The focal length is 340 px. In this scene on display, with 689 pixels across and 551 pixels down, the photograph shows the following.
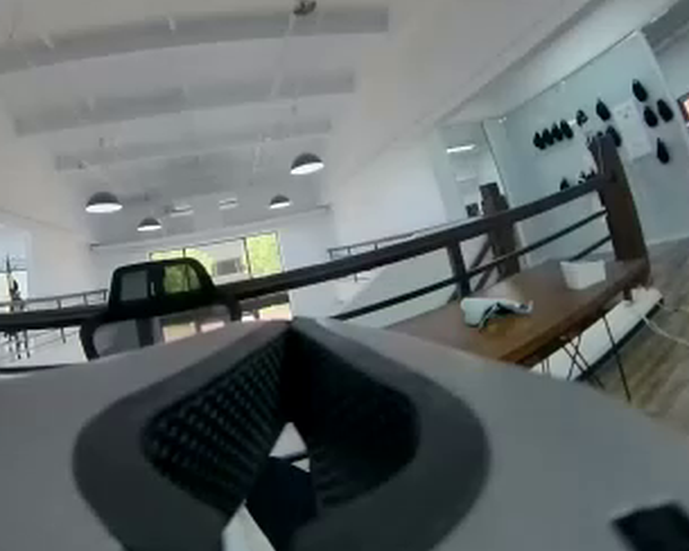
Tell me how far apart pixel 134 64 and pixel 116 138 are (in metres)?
1.958

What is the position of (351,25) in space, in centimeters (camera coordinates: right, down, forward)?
(17.7, -297.2, 340.4)

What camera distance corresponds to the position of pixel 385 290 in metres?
3.195

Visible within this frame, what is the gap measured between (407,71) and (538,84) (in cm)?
196.8

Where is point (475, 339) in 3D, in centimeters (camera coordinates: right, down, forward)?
(36.3, 19.0, 99.7)

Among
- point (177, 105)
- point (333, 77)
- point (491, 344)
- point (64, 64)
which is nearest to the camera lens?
point (491, 344)

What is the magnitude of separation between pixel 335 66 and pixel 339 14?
3.850 feet

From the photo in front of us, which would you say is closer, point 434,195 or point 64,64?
point 64,64

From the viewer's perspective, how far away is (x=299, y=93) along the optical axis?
15.208 ft

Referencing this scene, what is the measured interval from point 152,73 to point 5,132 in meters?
2.639

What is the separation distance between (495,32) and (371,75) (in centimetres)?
248.7

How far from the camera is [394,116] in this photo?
4378 millimetres

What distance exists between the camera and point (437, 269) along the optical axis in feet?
11.088

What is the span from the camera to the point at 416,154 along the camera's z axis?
181.73 inches

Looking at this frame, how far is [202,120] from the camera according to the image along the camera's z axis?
477.4 centimetres

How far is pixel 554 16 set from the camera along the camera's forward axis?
1892mm

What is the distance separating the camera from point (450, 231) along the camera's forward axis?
1.639 metres

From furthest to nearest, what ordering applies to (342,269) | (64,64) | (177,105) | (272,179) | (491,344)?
(272,179), (177,105), (64,64), (342,269), (491,344)

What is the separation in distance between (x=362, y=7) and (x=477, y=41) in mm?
1535

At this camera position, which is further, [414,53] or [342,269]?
[414,53]

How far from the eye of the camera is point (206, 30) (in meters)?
2.856

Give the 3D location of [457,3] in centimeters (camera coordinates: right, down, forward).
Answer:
(125.0, -254.7, 261.1)

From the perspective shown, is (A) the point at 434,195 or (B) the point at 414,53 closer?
(B) the point at 414,53
